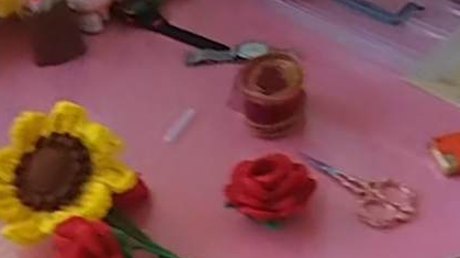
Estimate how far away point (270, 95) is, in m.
0.553
